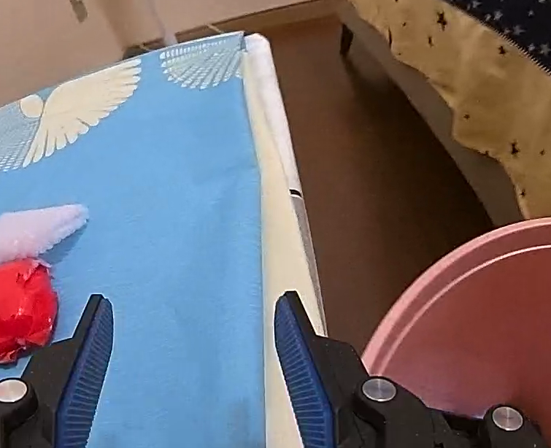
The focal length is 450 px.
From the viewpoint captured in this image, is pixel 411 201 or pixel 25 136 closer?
pixel 25 136

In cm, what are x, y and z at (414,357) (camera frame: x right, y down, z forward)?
(7.4, 6.9, 22.0)

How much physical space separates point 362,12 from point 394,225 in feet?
1.393

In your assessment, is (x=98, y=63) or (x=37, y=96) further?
(x=98, y=63)

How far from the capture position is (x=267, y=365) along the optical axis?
190mm

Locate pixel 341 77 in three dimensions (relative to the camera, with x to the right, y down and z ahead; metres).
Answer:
(0.186, -0.383, 1.146)

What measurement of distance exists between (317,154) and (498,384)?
2.296 ft

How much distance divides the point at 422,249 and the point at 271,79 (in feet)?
1.391

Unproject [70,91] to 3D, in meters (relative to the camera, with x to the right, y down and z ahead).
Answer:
(-0.248, -0.163, 0.491)

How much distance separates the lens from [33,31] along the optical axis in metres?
0.837

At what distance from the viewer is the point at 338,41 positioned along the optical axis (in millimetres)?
1305

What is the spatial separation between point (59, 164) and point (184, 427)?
0.305 meters

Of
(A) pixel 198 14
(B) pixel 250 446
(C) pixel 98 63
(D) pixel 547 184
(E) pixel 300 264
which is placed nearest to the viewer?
(B) pixel 250 446

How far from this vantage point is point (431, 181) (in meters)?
0.812

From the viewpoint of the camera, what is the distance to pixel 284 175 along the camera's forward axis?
0.290 metres

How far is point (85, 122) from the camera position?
0.438m

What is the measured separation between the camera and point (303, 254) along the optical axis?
236 millimetres

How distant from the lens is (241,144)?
1.052ft

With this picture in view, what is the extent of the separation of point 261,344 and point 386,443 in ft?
0.430

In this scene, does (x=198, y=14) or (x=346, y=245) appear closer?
(x=346, y=245)

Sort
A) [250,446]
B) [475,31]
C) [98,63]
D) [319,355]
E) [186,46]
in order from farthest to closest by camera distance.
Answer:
[98,63] > [186,46] > [475,31] > [250,446] > [319,355]

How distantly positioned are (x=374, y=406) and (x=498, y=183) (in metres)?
0.444

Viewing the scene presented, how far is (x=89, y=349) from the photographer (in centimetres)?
9.4
